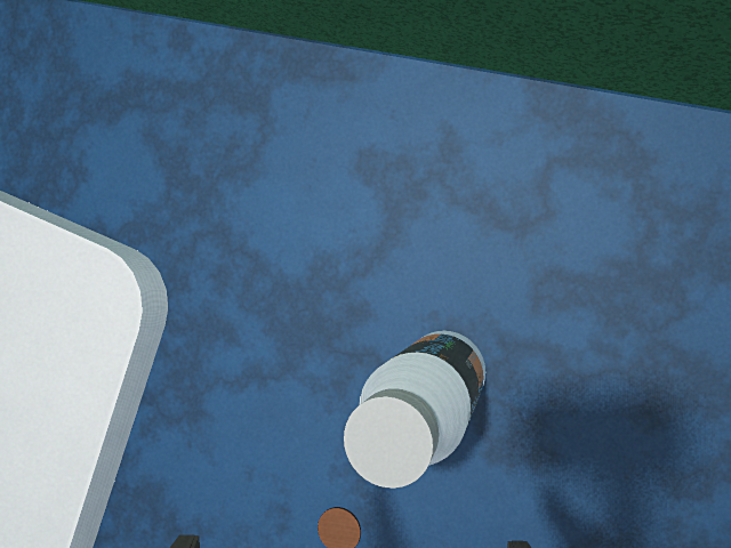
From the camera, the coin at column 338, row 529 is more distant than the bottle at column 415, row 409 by 5.7 in.
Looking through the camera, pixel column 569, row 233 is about 11.8 in away.
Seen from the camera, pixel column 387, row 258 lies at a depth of 12.8 in.
